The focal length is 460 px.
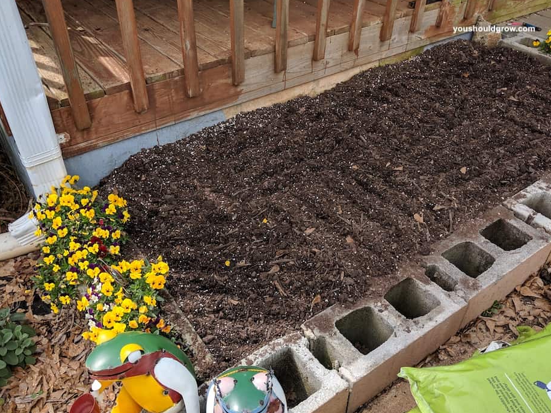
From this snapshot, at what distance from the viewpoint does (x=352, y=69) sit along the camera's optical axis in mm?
4254

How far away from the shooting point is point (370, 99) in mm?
3998

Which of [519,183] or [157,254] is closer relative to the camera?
[157,254]

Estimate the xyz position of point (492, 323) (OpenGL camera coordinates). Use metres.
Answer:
(1.24, -0.67, -2.64)

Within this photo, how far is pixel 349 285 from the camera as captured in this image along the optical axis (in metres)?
2.45

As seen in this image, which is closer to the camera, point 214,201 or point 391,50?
point 214,201

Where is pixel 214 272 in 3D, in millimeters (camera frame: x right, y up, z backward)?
(-338, -367, -2575)

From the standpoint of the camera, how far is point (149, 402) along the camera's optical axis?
180 centimetres

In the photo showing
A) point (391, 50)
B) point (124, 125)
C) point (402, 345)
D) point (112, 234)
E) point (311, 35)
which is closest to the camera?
point (402, 345)

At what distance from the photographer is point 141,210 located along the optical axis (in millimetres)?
2908

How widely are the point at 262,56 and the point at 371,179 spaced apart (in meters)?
1.27

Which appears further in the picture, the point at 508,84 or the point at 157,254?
the point at 508,84

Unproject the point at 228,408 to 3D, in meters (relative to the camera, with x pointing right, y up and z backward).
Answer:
(-0.16, -0.71, -1.63)

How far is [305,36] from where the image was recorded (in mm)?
3704

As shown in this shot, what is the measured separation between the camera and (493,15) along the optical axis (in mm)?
5202

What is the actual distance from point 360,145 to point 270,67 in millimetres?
931

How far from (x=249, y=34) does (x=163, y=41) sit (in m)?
0.68

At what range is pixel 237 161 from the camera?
327 centimetres

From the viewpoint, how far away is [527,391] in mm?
1702

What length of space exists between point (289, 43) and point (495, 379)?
9.11 ft

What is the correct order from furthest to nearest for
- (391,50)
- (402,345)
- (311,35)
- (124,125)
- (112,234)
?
1. (391,50)
2. (311,35)
3. (124,125)
4. (112,234)
5. (402,345)

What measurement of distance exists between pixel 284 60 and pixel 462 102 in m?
1.63

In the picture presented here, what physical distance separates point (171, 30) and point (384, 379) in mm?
3019
